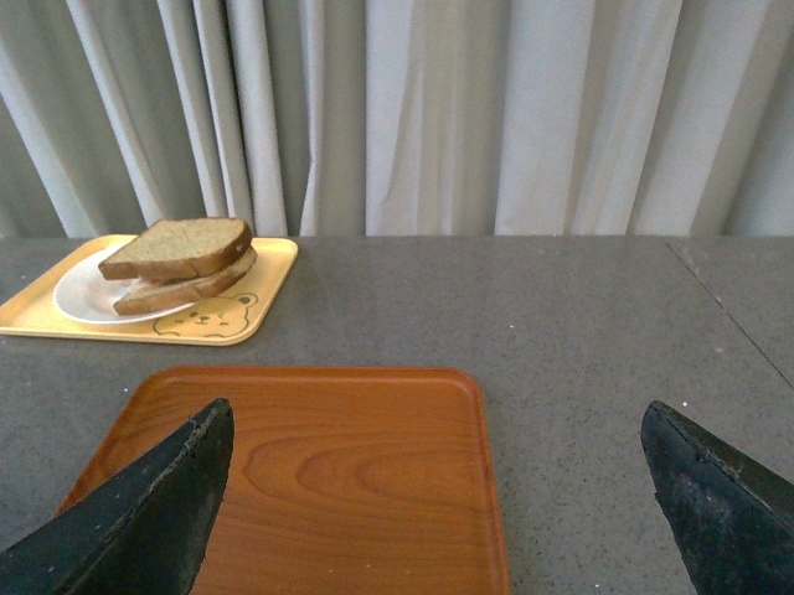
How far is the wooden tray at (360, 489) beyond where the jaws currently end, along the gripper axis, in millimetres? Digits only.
167
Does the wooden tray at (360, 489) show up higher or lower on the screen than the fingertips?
lower
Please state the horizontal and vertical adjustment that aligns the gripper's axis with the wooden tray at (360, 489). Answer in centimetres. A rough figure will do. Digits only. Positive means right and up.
-4, -23
